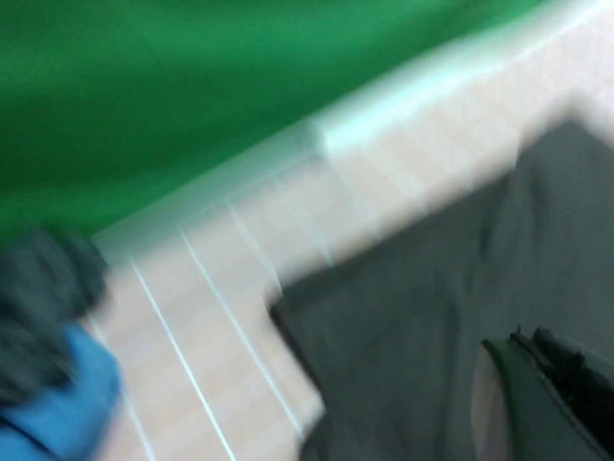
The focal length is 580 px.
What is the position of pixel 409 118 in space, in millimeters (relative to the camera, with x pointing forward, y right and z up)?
(605, 106, 117)

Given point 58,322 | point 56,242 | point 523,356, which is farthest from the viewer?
point 56,242

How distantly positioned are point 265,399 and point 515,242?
0.24 m

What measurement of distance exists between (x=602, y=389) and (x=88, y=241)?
0.49 meters

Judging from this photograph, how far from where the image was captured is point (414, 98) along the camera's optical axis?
62.2 centimetres

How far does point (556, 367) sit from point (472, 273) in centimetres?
37.3

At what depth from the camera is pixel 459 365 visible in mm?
414

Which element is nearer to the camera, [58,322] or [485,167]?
[58,322]

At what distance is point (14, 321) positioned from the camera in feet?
1.36

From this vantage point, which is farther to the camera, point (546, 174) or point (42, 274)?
point (546, 174)

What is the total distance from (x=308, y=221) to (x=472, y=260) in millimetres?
152

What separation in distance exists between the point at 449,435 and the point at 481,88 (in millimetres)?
381

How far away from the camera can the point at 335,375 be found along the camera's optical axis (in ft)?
1.40

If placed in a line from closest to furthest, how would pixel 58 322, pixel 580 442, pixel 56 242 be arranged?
1. pixel 580 442
2. pixel 58 322
3. pixel 56 242

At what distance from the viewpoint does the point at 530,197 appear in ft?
1.67

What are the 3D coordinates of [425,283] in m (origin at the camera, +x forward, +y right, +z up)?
(0.463, 0.095, -0.042)

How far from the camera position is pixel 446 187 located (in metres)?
0.54

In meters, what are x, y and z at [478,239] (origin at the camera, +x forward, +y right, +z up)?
(0.482, 0.143, -0.007)

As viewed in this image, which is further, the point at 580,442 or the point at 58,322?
the point at 58,322

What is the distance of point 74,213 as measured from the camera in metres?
0.50

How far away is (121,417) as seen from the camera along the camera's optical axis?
0.44 meters

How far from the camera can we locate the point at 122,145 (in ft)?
1.59

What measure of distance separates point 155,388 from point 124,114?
219 mm
